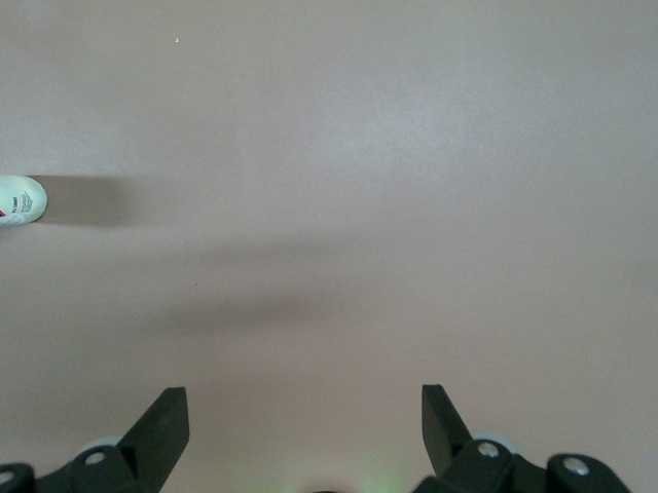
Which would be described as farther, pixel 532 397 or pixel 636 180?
pixel 532 397

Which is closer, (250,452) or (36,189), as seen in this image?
(36,189)

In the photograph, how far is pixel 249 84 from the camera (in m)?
0.576

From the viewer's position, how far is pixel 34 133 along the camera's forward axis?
593mm

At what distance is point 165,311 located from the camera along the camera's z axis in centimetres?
63.8

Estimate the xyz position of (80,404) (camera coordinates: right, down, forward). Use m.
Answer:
(-0.426, 0.265, 0.668)

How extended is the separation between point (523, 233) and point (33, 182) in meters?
0.742

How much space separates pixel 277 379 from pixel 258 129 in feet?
1.305

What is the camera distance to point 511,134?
58.1cm

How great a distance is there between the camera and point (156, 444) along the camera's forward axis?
0.122 meters

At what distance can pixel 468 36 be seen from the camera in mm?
560

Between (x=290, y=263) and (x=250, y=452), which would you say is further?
(x=250, y=452)

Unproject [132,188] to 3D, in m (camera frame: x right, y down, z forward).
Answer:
(-0.305, -0.091, 0.605)

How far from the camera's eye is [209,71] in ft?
1.884

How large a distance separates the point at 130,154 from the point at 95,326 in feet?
0.935

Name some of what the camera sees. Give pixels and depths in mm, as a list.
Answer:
- can [20, 198]: 546 mm

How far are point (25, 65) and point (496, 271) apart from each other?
0.767 meters

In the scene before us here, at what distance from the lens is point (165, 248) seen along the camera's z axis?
0.620 meters
